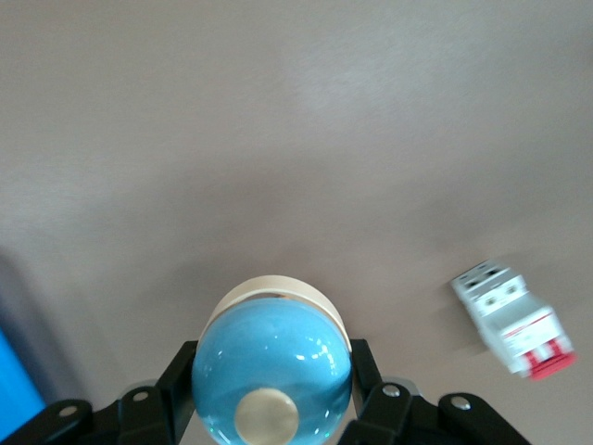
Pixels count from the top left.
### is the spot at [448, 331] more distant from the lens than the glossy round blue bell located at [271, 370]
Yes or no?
Yes.

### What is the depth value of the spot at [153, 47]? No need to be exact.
About 258 mm.

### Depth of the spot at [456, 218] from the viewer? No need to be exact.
About 295 mm.

